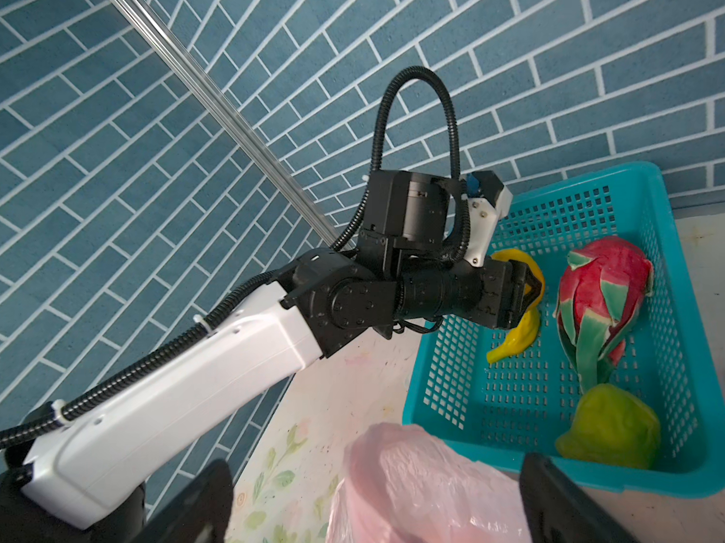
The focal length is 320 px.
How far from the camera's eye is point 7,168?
1.665 ft

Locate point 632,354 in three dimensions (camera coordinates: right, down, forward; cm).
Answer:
(30.7, 8.9, 35.7)

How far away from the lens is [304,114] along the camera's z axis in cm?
64.8

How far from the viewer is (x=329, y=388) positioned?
0.639 metres

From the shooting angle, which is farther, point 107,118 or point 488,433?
point 107,118

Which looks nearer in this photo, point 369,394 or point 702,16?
point 702,16

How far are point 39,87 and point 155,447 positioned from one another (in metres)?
0.629

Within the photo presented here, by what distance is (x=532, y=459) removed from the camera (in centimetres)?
8.5

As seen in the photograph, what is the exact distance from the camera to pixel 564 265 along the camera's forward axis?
48.2 centimetres

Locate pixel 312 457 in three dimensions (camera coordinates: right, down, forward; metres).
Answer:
(-0.084, 0.303, 0.552)

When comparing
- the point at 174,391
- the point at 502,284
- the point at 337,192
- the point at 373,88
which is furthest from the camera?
the point at 337,192

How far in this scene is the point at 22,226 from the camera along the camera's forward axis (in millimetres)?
512

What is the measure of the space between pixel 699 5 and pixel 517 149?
215 mm

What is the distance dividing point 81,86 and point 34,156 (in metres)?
0.137

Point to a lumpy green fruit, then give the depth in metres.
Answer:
(610, 430), 0.277 metres

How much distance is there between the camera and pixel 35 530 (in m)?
0.163

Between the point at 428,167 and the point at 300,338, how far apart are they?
0.471m

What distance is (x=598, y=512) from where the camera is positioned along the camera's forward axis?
6.7 cm
